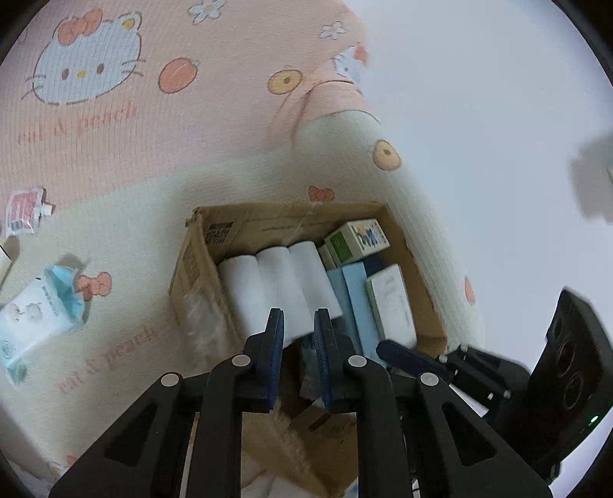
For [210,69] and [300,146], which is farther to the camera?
[300,146]

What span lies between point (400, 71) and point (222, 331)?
53.6 cm

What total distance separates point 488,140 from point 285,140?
0.398 meters

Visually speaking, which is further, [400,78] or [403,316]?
[400,78]

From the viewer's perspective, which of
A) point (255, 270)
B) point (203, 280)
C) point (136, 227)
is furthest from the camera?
point (136, 227)

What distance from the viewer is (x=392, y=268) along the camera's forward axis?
0.307 meters

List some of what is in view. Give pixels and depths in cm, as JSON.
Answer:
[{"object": "cardboard box", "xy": [245, 225], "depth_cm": 19.4}, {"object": "green-and-white carton", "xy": [357, 239], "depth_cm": 28.4}, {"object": "cat-print blanket", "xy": [114, 153], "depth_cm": 25.3}]

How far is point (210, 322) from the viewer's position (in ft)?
0.444

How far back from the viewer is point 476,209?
35.0 centimetres

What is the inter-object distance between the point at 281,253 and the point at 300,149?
0.819ft

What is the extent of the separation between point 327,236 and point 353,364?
0.789ft

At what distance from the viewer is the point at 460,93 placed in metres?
0.306

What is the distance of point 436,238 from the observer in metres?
0.316

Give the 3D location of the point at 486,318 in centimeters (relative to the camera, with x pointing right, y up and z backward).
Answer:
(34.7, -13.2, -34.2)

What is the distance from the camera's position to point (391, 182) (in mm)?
332

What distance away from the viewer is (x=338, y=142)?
0.362 meters

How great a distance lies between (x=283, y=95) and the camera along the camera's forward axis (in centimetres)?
39.1

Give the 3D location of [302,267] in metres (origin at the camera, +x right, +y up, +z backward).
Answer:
(-0.005, -0.021, -0.268)
